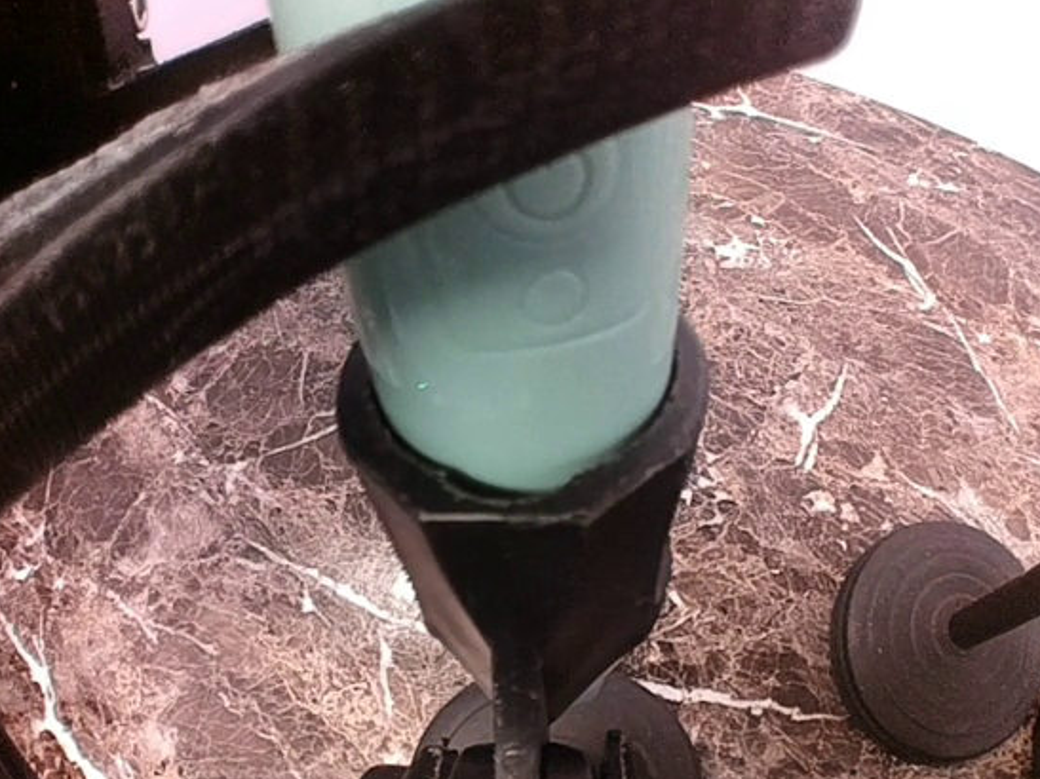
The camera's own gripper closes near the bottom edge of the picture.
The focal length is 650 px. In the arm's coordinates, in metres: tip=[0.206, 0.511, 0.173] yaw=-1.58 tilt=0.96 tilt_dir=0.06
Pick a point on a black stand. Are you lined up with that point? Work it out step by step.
Black stand: pixel (938, 629)
Spot straight below the gripper: (528, 773)
Error right in the picture ≈ 0.157 m
Error up in the picture ≈ 0.042 m
Picture right, in the arm's axes = (cos(yaw), sin(yaw)) = (cos(-1.58), sin(-1.58)) = (-0.009, -1.000)
Picture up, in the arm's axes = (-sin(yaw), cos(yaw)) = (1.000, -0.009)
Move = error right * picture right + error up * picture up = 0.157 * (-0.009, -1.000) + 0.042 * (1.000, -0.009) = (0.041, -0.157) m
New position = tip + move = (0.206, 0.511) + (0.041, -0.157) = (0.247, 0.354) m
Distance to move = sqrt(0.041^2 + (-0.157)^2) = 0.162 m
Lined up (within 0.02 m)? 0.162 >= 0.02, so no
